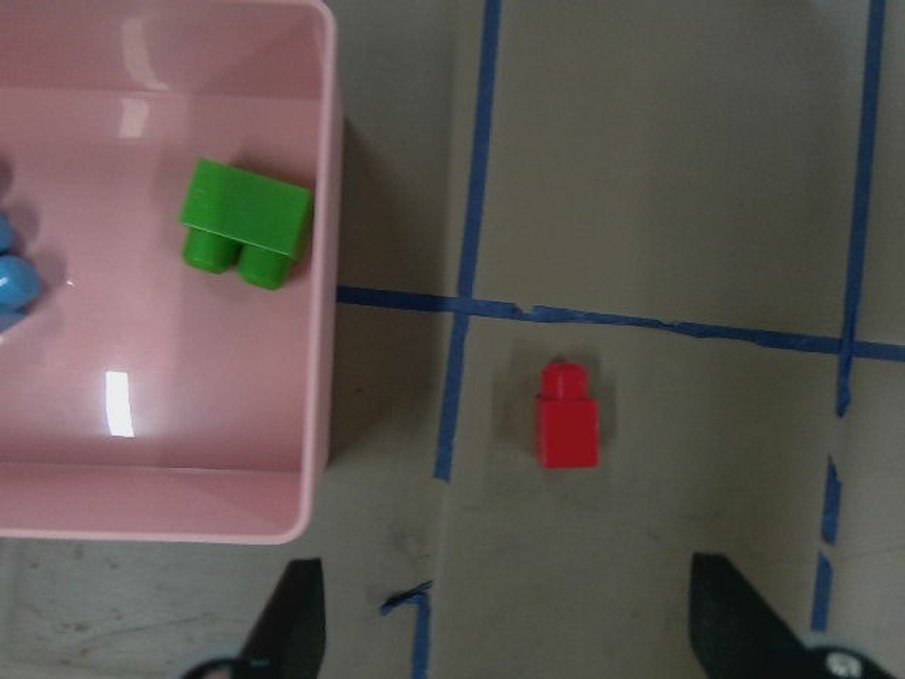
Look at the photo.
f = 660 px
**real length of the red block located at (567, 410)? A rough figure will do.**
6 cm.

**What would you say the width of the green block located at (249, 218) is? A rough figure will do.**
7 cm.

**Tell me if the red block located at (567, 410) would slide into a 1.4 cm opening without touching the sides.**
No.

